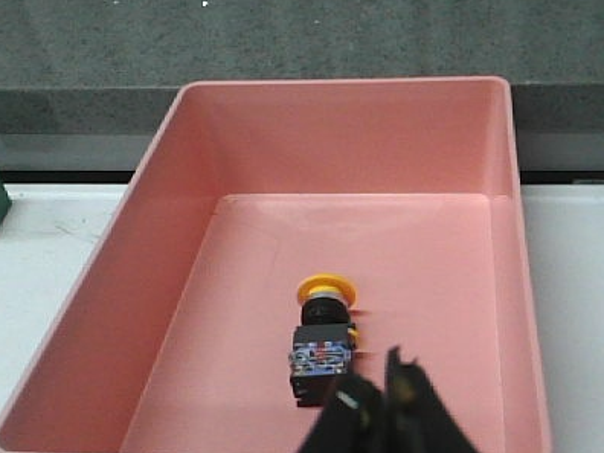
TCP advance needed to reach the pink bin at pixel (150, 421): 27.6 centimeters
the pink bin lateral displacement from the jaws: 13.3 centimeters to the left
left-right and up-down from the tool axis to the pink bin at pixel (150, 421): 13.3 centimeters to the left; 19.5 centimeters down
